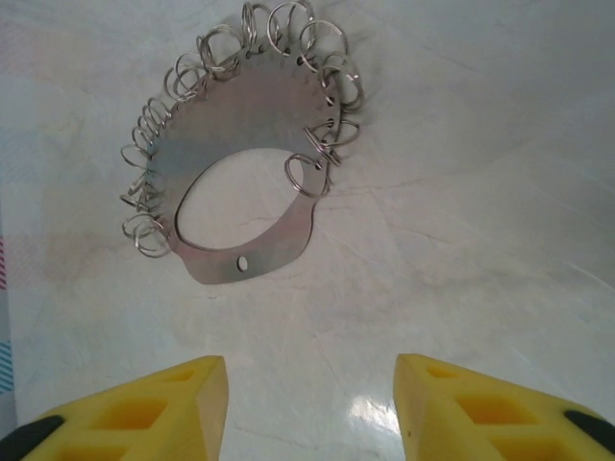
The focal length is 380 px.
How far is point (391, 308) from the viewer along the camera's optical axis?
15.6 cm

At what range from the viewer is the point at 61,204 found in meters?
0.39

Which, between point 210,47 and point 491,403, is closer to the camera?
point 491,403

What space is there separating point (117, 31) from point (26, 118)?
0.800ft

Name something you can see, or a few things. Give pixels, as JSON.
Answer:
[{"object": "keyring", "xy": [250, 125]}]

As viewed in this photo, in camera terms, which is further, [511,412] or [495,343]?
[495,343]

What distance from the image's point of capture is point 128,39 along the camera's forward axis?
27.8 cm

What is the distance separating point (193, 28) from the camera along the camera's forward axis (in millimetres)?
227

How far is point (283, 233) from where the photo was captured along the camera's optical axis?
192mm

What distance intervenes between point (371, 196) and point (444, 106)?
4.4 centimetres

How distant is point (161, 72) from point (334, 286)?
189mm

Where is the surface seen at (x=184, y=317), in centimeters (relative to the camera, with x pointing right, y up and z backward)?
(-8.0, -5.8, -25.6)

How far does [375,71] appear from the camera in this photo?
0.15 m

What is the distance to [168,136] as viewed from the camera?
0.25m

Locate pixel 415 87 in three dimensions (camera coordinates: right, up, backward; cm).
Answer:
(4.3, 5.5, -14.3)

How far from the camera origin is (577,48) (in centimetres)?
11.1

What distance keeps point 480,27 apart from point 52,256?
461 millimetres

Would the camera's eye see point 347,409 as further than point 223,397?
Yes
